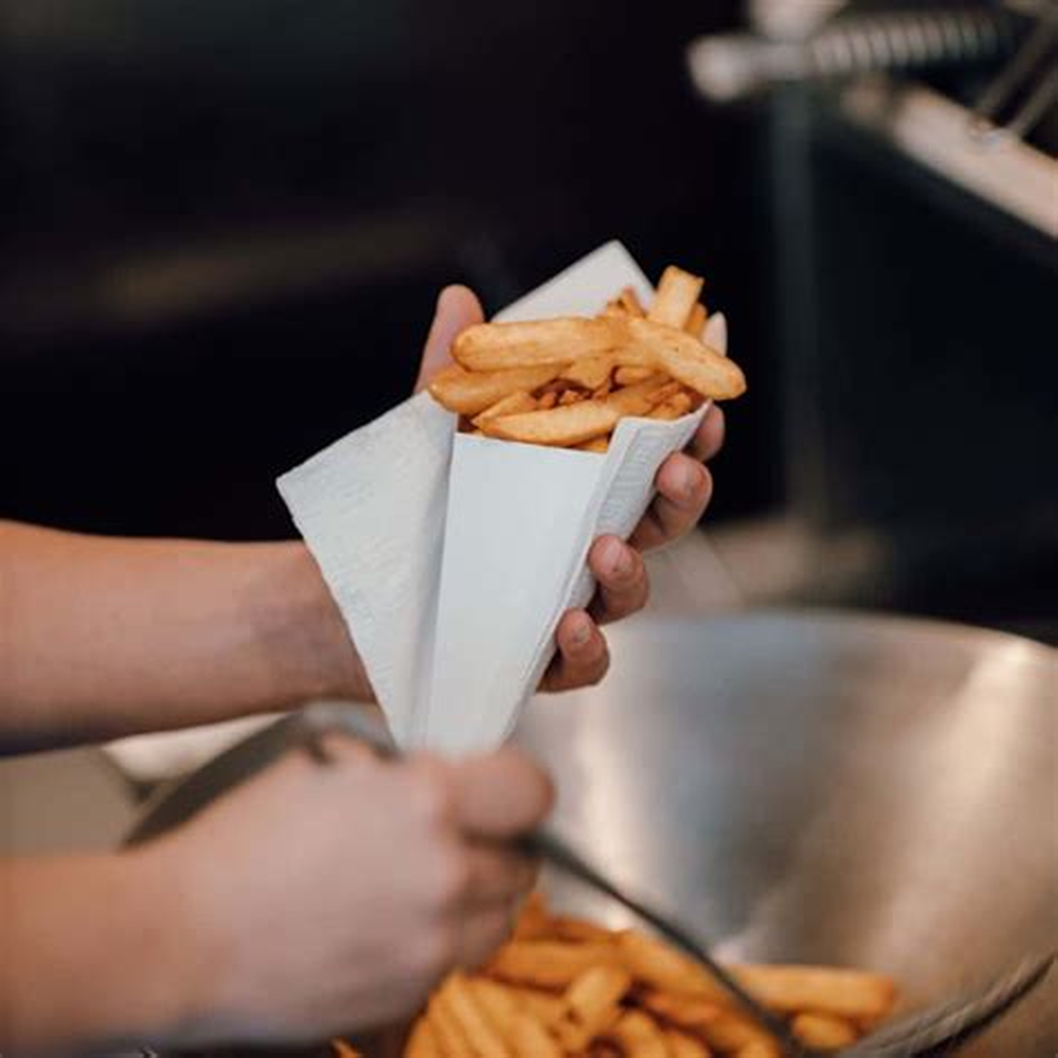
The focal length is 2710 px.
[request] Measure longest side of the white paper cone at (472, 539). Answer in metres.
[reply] 0.190 m
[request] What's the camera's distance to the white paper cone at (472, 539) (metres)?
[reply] 1.003 m
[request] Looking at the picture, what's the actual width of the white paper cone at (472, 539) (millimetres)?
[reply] 112 mm
